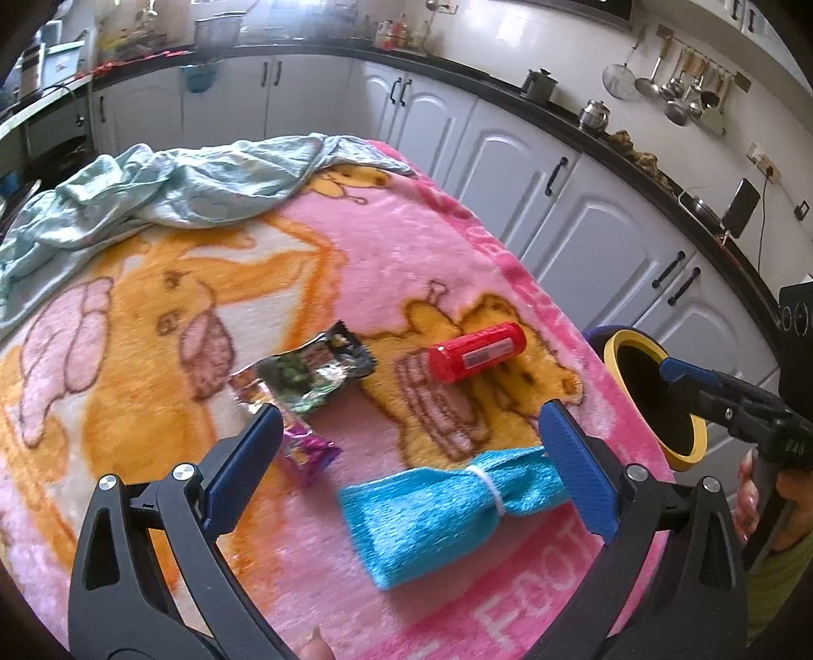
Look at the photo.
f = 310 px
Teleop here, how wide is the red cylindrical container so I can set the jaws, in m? approx. 0.03 m
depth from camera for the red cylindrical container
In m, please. approx. 0.23 m
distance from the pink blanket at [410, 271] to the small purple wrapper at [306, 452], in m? approx. 0.21 m
